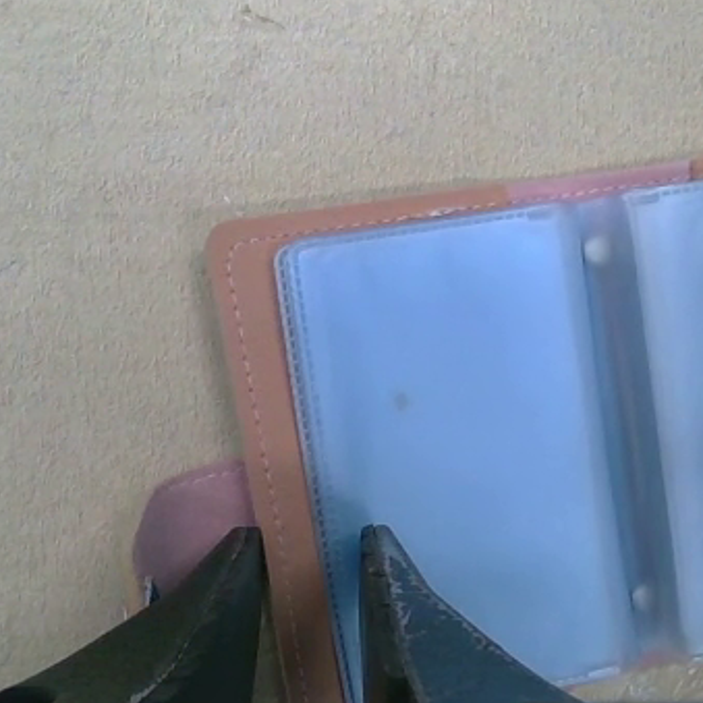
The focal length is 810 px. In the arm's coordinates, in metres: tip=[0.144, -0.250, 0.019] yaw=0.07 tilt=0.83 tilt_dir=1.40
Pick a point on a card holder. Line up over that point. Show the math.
Card holder: at (594, 422)
Spot straight below the gripper: (309, 544)
Error right in the picture ≈ 0.057 m
Error up in the picture ≈ 0.022 m
Picture right, in the arm's axes = (cos(yaw), sin(yaw)) = (cos(0.07), sin(0.07)) = (0.998, 0.070)
Picture up, in the arm's axes = (-sin(yaw), cos(yaw)) = (-0.070, 0.998)
Move = error right × picture right + error up × picture up = 0.057 × (0.998, 0.070) + 0.022 × (-0.070, 0.998) = (0.055, 0.026) m
Target = tip + move = (0.144, -0.250) + (0.055, 0.026) = (0.199, -0.224) m
Length of the move = √(0.055² + 0.026²) = 0.061 m
Lined up to begin with (within 0.02 m)? 0.061 ≥ 0.02, so no
